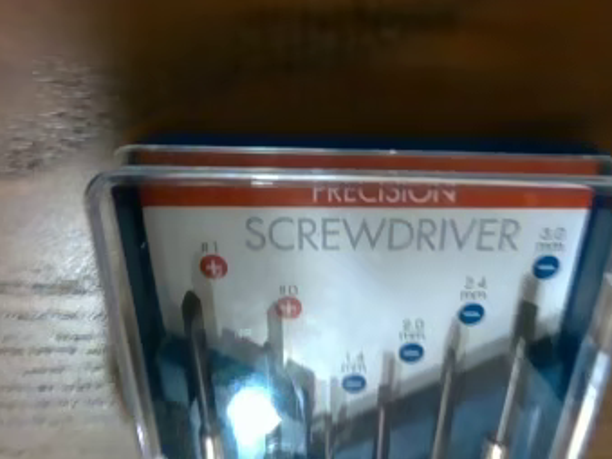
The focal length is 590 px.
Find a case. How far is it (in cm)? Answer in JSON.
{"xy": [369, 297], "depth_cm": 9.3}
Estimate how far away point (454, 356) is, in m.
0.099
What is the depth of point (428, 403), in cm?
10.3
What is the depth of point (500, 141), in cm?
8.4
